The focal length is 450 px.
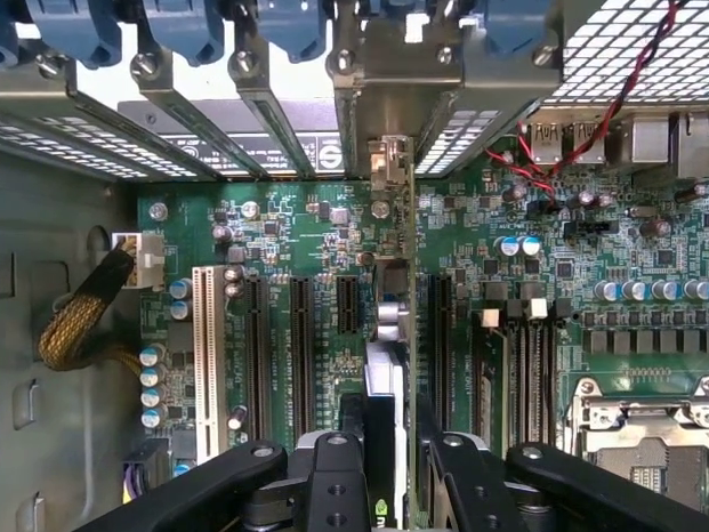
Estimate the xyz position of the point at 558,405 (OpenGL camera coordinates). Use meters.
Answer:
(0.093, -0.064, -0.204)

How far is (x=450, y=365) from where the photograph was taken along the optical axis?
0.659 ft

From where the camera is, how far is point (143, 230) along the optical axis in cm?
20.3

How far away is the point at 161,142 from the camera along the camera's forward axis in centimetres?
13.6

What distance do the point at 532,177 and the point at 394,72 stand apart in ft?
0.347

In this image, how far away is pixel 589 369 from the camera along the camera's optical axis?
0.668ft

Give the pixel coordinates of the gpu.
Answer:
(389, 335)

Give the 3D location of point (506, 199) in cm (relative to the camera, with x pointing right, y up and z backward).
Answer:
(6.7, 2.9, -19.8)

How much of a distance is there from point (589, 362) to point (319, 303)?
0.412 feet

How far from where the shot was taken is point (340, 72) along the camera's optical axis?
0.092m

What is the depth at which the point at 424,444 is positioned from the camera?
12.4 centimetres

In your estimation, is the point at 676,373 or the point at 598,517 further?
the point at 676,373

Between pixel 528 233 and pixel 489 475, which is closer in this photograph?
pixel 489 475

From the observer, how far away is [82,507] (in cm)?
17.2

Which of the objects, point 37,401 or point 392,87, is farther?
point 37,401

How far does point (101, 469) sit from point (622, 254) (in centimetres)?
24.3

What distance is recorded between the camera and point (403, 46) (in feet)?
0.300

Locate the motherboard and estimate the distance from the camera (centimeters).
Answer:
[308,219], 20.2 centimeters

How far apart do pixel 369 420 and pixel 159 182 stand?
141 millimetres
